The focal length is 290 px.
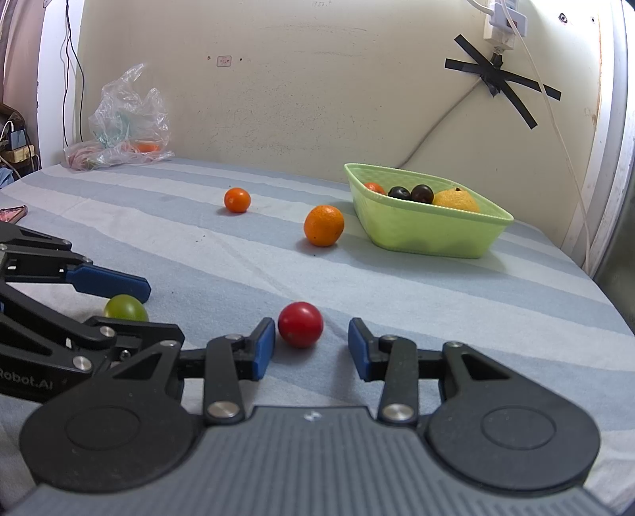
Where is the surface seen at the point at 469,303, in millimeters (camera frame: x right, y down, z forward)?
(125, 39, 206)

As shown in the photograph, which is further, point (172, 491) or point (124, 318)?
point (124, 318)

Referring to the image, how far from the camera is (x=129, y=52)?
0.500 metres

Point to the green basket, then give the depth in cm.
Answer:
(432, 238), 25.7 cm

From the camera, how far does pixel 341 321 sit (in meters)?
0.180

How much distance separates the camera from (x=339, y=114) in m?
0.478

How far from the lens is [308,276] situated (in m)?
0.221

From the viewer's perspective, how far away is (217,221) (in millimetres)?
292

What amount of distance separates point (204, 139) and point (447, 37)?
1.690ft

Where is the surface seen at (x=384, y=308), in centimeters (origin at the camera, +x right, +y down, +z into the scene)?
(5.1, 3.7, 19.5)

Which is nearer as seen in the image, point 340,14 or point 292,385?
point 292,385

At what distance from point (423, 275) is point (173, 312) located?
19.6cm

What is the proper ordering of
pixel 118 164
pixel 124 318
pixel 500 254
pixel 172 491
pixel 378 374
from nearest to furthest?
pixel 172 491 < pixel 378 374 < pixel 124 318 < pixel 500 254 < pixel 118 164

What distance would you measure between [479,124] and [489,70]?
104 millimetres

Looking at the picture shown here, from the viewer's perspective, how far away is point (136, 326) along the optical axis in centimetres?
11.6

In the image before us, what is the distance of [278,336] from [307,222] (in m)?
0.121

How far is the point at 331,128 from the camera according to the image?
1.622ft

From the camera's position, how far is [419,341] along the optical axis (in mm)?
168
